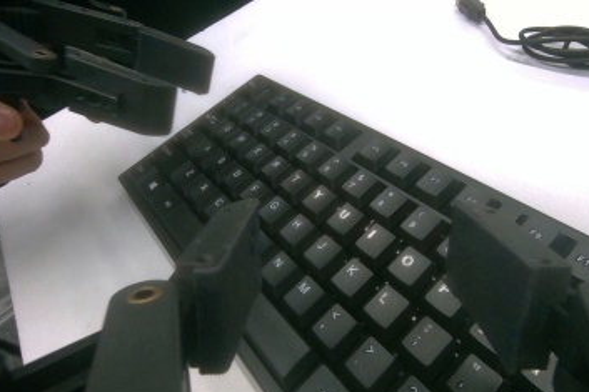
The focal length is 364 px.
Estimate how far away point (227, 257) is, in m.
0.071
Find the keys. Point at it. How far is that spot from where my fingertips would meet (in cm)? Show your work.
Where the fingertips would meet: at (349, 221), depth ≈ 11.2 cm
Keys: at (361, 242), depth ≈ 15.9 cm
Forward = object depth - fingertip depth = 15.9 - 11.2 = 4.7 cm
Right of the fingertips ≈ 0.9 cm
Down from the fingertips ≈ 1.2 cm
Distance = sqrt(forward^2 + right^2 + down^2) = sqrt(4.7^2 + 0.9^2 + 1.2^2) = 4.9 cm
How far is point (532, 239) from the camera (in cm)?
7.6
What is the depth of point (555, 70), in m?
0.230
